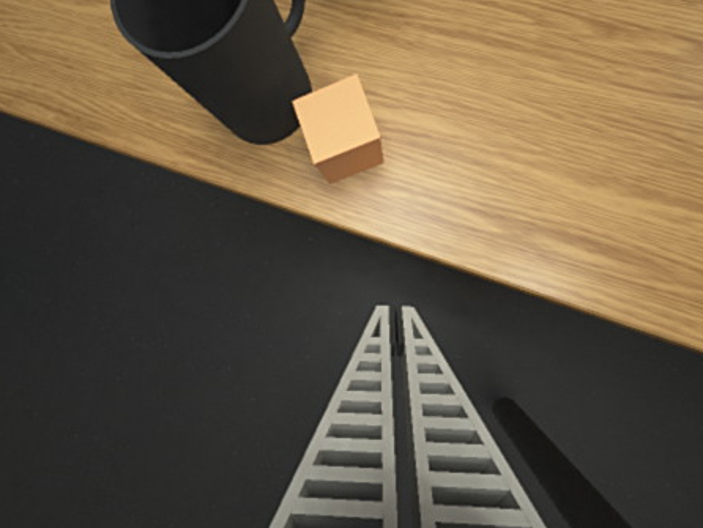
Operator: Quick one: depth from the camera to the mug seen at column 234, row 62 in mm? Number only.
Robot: 180
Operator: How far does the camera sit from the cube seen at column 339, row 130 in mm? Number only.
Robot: 216
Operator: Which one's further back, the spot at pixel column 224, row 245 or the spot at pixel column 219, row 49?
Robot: spot at pixel column 224, row 245
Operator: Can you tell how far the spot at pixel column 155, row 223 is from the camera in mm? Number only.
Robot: 1358
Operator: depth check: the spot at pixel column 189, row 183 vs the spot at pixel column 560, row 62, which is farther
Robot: spot at pixel column 189, row 183
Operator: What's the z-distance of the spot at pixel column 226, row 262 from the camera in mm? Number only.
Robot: 1300
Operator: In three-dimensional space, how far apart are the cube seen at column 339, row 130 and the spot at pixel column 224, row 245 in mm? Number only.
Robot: 1199
